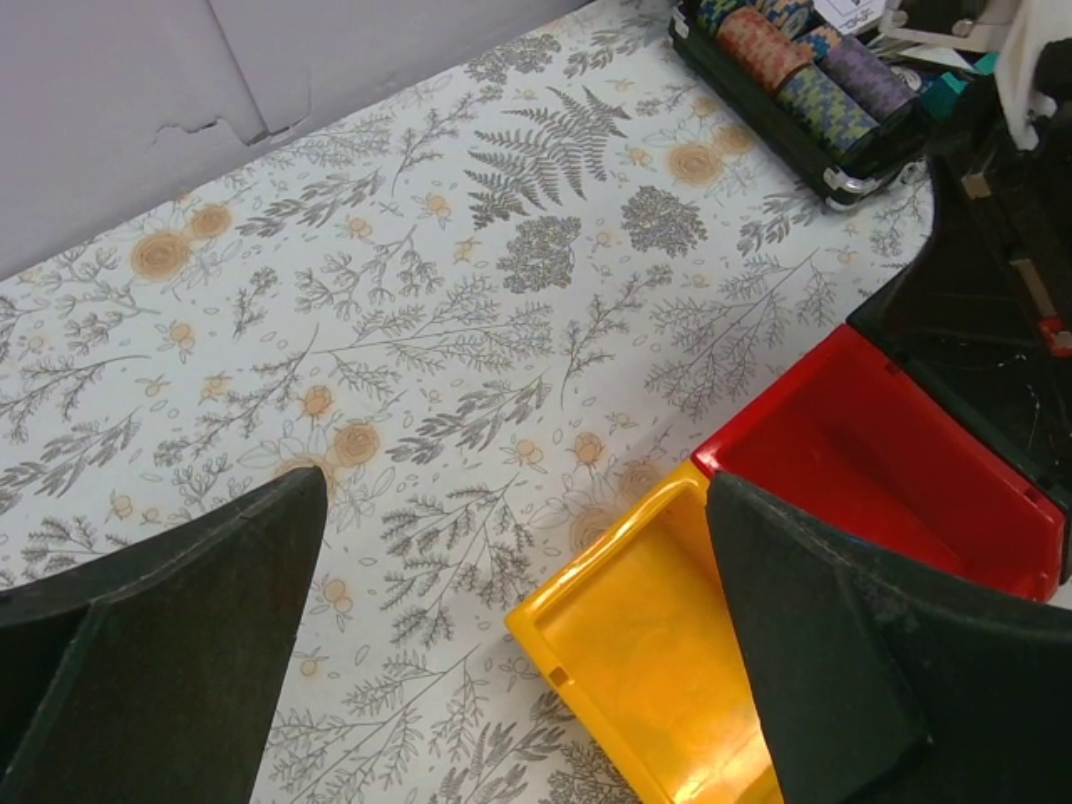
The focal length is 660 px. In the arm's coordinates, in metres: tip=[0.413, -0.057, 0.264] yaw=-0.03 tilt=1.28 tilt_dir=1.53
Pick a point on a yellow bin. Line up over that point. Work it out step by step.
Yellow bin: pixel (627, 632)
Going straight down, the gripper lands at: (515, 607)
Offset right in the picture: about 0.062 m
Offset up in the picture: about -0.013 m
Picture right, in the arm's axes = (cos(yaw), sin(yaw)) = (cos(-0.03), sin(-0.03)) = (1.000, -0.030)
Picture up, in the arm's axes = (-sin(yaw), cos(yaw)) = (0.030, 1.000)
Move = offset right * picture right + offset up * picture up = 0.062 * (1.000, -0.030) + (-0.013) * (0.030, 1.000) = (0.062, -0.015) m
Goal = tip + move = (0.413, -0.057) + (0.062, -0.015) = (0.475, -0.072) m
Length of the move = sqrt(0.062^2 + (-0.015)^2) = 0.064 m
Lined up already (within 0.02 m)? 0.064 >= 0.02, so no
